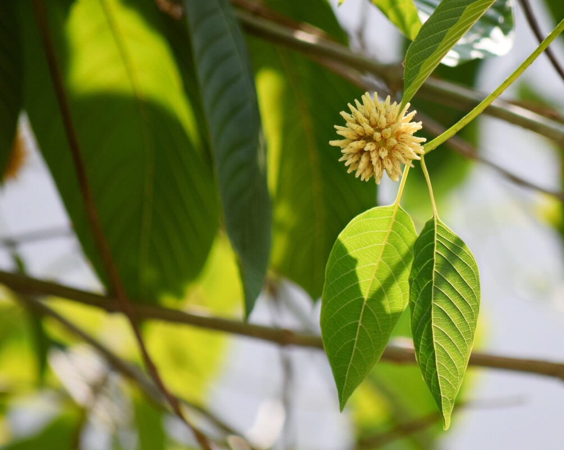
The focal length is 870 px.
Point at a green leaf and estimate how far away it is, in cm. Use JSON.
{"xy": [443, 311], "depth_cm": 27.4}
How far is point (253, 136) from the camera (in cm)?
33.1
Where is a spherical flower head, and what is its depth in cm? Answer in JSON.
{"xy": [378, 138], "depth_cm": 27.9}
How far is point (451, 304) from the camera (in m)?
0.27
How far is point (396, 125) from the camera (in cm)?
27.9
